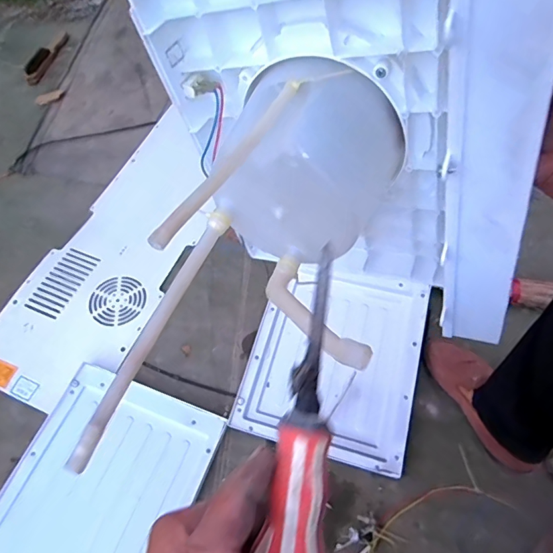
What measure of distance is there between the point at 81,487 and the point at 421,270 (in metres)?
0.652

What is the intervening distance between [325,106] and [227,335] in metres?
0.626

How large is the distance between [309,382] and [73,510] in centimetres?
68.7

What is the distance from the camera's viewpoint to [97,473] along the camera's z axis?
719mm

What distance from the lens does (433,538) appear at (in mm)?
672

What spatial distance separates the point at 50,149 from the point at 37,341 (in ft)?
1.691

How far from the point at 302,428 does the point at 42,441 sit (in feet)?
2.335

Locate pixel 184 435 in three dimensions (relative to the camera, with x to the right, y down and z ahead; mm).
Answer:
(-162, 278, 748)

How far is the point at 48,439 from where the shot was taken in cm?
72.8

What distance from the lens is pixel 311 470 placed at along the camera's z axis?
18.2 centimetres

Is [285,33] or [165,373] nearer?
[285,33]

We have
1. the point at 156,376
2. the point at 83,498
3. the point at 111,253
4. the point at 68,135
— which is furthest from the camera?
the point at 68,135

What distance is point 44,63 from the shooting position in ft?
4.035

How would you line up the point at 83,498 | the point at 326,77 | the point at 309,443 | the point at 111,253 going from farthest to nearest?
the point at 111,253, the point at 83,498, the point at 326,77, the point at 309,443

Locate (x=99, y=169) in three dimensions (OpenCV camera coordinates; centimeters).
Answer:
(-44.1, -26.7, 106.4)

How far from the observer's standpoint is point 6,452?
0.750 meters

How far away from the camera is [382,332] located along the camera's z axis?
79.9 cm

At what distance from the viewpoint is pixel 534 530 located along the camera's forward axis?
25.97 inches

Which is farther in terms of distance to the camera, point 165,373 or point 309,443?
point 165,373

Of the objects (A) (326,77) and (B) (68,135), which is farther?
(B) (68,135)

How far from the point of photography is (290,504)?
17.8 cm

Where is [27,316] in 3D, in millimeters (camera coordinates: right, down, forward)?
(-499, 80, 856)

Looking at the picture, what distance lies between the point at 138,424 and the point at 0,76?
1.111m
